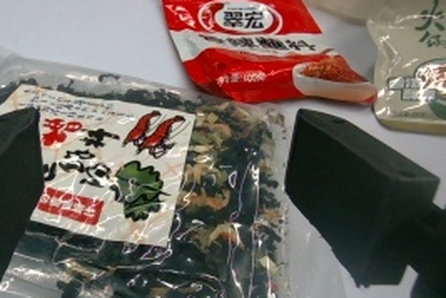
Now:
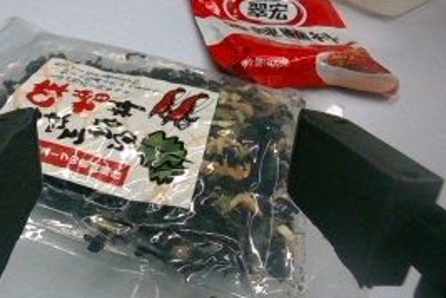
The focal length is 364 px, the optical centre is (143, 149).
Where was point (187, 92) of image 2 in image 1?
[163, 116]
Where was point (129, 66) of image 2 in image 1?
[102, 88]
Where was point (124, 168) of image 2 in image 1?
[98, 204]
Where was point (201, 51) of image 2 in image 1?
[176, 67]
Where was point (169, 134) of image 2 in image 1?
[144, 164]
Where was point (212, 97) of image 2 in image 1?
[189, 120]
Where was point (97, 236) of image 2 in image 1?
[71, 283]
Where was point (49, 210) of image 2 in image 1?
[20, 256]
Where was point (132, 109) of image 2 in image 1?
[106, 138]
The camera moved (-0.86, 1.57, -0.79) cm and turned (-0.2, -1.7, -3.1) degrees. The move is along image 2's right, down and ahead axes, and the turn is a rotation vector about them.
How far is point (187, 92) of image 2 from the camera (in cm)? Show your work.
In image 1: (163, 116)
Lens distortion: small
Without the rotation = (163, 116) rotated by (0.2, 1.7, 3.1) degrees = (176, 116)
Parallax in y = 116 − 92 = 24 px
Pixels from centre = 116 − 149 = -33 px
Depth = (focal length × move down − pixels from centre × move ahead) / parallax = (364 × 1.57 − (-33) × (-0.79)) / 24 = (571.48 − 26.07) / 24 = 545.41 / 24 = 22.7 cm
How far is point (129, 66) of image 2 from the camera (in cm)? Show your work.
In image 1: (102, 88)
Lens distortion: small
Without the rotation = (102, 88) rotated by (0.2, 1.7, 3.1) degrees = (116, 85)
Parallax in y = 85 − 66 = 19 px
Pixels from centre = 85 − 149 = -64 px
Depth = (focal length × move down − pixels from centre × move ahead) / parallax = (364 × 1.57 − (-64) × (-0.79)) / 19 = (571.48 − 50.56) / 19 = 520.92 / 19 = 27.4 cm
